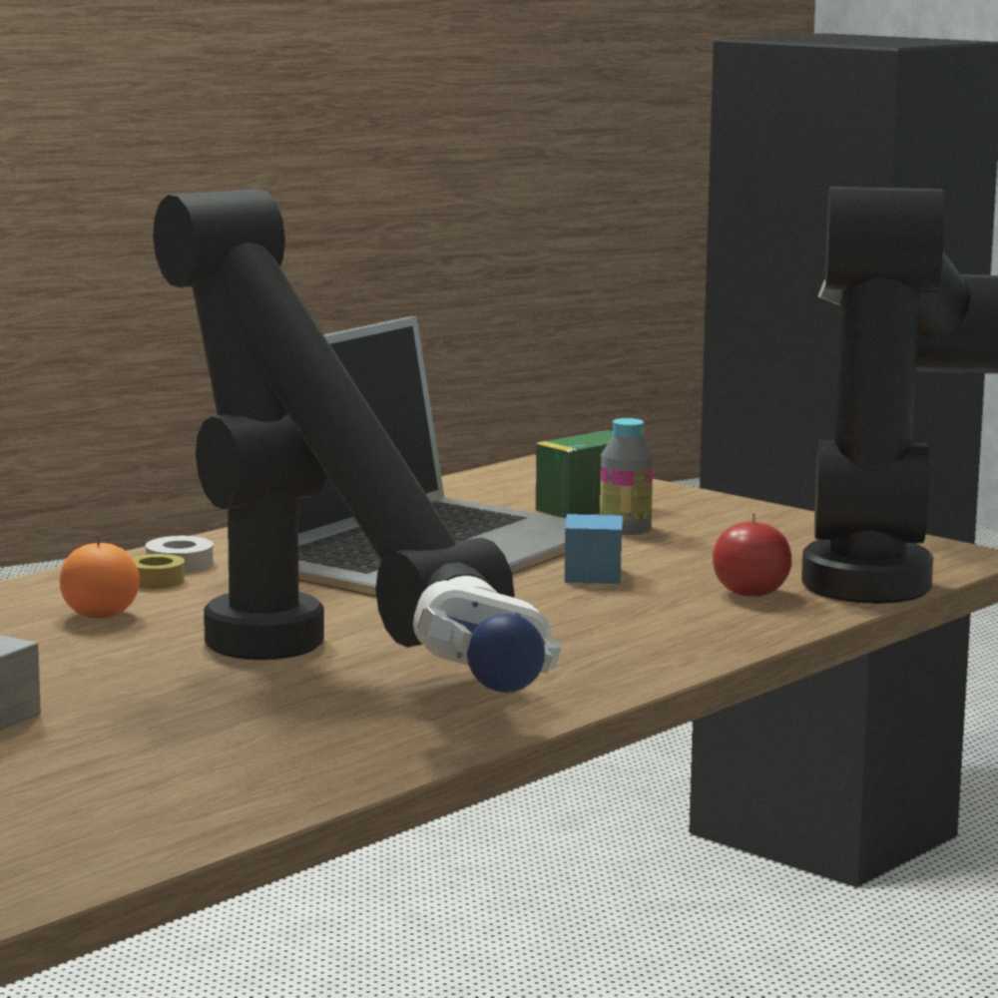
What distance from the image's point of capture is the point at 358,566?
2233mm

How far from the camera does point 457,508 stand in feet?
8.051

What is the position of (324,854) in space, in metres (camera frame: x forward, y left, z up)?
(1.644, 0.119, -0.243)

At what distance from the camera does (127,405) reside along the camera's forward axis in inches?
211.39

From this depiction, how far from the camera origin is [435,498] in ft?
8.185

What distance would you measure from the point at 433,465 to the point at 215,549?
27.4 centimetres

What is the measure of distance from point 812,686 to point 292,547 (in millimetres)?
1724

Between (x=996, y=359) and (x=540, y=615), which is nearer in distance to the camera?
(x=540, y=615)

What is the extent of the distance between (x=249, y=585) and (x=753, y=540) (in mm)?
468

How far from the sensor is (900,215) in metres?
2.103

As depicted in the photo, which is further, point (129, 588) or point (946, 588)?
point (946, 588)

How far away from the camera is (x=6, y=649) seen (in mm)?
1822

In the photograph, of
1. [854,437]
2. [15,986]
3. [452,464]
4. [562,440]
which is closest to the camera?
[854,437]

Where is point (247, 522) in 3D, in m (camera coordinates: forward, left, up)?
(1.985, 0.208, -0.019)

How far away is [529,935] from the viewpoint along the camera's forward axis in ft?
11.219

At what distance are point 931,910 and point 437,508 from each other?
1402 millimetres

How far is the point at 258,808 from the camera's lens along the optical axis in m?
1.663
